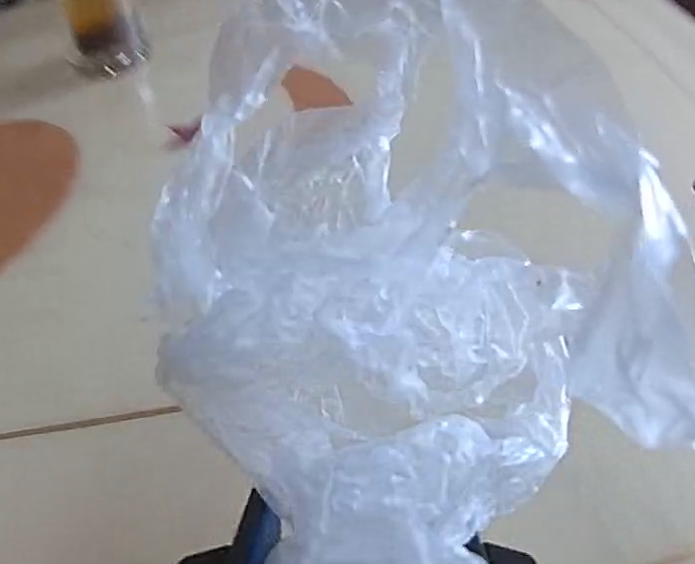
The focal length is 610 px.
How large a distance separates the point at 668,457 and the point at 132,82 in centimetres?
40.8

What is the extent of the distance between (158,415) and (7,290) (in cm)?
12.2

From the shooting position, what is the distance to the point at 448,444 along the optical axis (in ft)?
0.28

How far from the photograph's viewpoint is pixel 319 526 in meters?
0.08

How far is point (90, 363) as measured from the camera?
0.25 meters

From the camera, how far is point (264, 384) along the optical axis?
0.09 metres

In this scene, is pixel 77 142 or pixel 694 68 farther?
pixel 694 68

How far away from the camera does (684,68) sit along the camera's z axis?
414mm

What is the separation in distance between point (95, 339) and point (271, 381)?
0.19m

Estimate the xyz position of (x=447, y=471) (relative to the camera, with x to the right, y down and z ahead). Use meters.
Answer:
(0.015, 0.027, 0.084)

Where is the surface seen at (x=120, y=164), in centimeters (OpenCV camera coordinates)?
(-13.5, -7.3, 34.1)

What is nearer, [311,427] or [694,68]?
[311,427]

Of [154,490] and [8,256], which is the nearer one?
[154,490]

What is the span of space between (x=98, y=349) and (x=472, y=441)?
208mm

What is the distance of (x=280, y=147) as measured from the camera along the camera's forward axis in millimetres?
108

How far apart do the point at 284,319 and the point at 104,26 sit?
15.70 inches

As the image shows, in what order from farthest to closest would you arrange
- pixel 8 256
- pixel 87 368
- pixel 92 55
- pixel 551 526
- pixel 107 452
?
1. pixel 92 55
2. pixel 8 256
3. pixel 87 368
4. pixel 107 452
5. pixel 551 526

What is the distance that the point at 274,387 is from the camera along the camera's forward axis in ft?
0.31

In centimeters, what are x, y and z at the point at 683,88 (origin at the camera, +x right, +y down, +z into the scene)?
(24.8, -15.2, 39.0)

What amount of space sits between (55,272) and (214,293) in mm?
223

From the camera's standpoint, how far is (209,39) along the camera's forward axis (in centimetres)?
44.8

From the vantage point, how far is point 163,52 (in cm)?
43.8

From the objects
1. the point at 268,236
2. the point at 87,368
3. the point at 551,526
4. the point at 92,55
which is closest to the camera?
the point at 268,236
